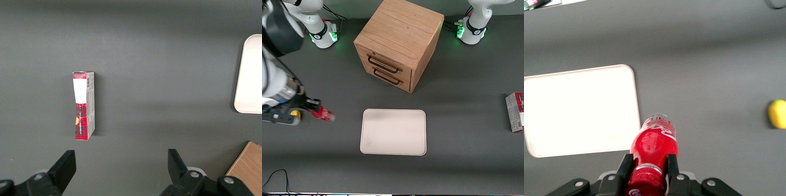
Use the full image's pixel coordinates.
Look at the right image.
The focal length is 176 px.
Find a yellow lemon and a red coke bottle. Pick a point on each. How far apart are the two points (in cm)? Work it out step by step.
Yellow lemon: pixel (781, 114), depth ≈ 48.0 cm
Red coke bottle: pixel (654, 147), depth ≈ 14.9 cm
Gap in the image plane ≈ 34.1 cm
Depth gap = 48.0 − 14.9 = 33.1 cm
Straight-line distance = √(gap in the image plane² + depth gap²) = √(34.1² + 33.1²) = 47.5 cm
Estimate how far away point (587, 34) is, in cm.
51.6
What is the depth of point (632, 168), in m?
0.141
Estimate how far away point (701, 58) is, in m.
0.512
